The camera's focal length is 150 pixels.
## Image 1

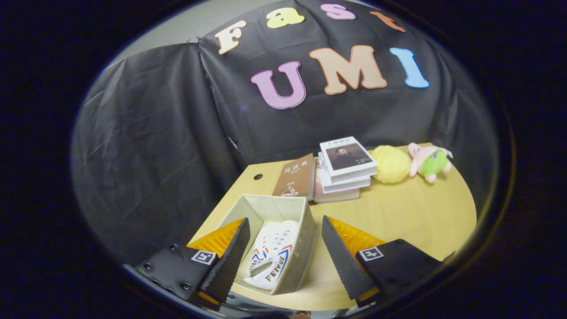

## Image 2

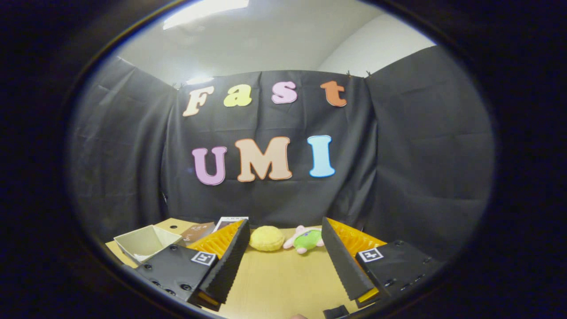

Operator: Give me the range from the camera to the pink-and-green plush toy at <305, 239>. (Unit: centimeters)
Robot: 54.5 cm
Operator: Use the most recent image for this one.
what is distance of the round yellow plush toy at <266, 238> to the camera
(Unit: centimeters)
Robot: 56.3 cm
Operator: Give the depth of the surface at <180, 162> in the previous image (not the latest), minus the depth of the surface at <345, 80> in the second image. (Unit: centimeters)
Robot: -45.7 cm
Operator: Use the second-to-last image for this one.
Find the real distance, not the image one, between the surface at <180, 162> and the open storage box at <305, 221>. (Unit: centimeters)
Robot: 81.2 cm
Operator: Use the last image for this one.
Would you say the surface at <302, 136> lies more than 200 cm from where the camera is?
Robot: No
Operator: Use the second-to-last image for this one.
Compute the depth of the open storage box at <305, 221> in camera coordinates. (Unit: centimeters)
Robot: 29.9 cm
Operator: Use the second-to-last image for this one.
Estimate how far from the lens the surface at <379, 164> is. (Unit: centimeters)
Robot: 45.2 cm
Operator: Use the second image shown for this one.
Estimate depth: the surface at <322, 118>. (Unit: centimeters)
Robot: 109.3 cm
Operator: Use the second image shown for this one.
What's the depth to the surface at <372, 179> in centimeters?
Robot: 100.0 cm
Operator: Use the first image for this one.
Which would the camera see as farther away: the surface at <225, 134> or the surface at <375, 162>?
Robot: The surface at <225, 134>
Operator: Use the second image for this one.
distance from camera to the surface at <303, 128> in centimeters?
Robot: 107.0 cm
